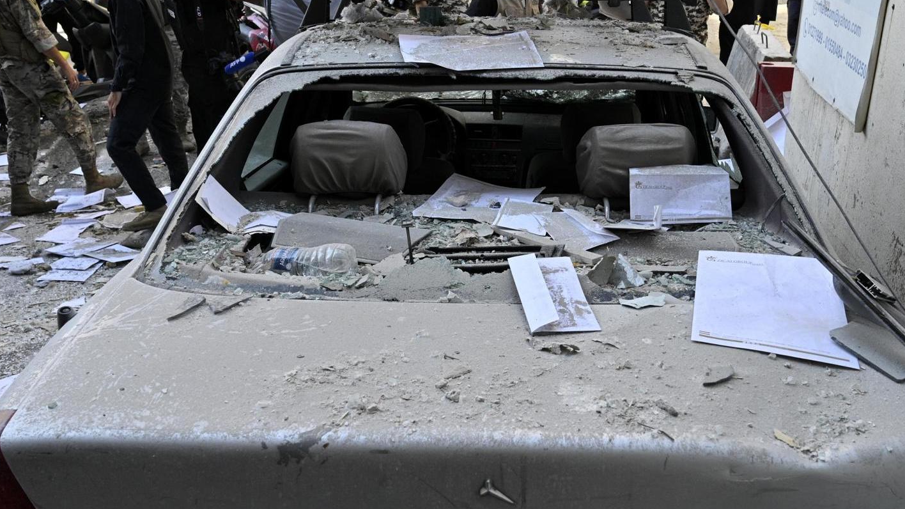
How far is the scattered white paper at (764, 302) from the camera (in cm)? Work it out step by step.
Edges: (694, 298), (846, 315)
True size ≈ 31.6 cm
Size in pixels = √((846 − 694)² + (315 − 298)²) = 153 px
Focal length ≈ 920 px
Depth = focal length × true size ÷ size in pixels = 920 × 31.6 ÷ 153 = 190.0 cm
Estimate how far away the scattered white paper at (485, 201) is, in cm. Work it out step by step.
Edges: (413, 214), (542, 189)
True size ≈ 39.3 cm
Size in pixels = √((542 − 413)² + (214 − 189)²) = 131 px
Depth = focal length × true size ÷ size in pixels = 920 × 39.3 ÷ 131 = 276.0 cm
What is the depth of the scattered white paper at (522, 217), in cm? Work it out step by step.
Edges: (492, 222), (547, 233)
True size ≈ 15.6 cm
Size in pixels = √((547 − 492)² + (233 − 222)²) = 56 px
Depth = focal length × true size ÷ size in pixels = 920 × 15.6 ÷ 56 = 256.3 cm
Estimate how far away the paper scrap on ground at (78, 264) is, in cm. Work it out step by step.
Edges: (51, 263), (99, 263)
True size ≈ 29.1 cm
Size in pixels = 99 − 51 = 48 px
Depth = focal length × true size ÷ size in pixels = 920 × 29.1 ÷ 48 = 557.8 cm
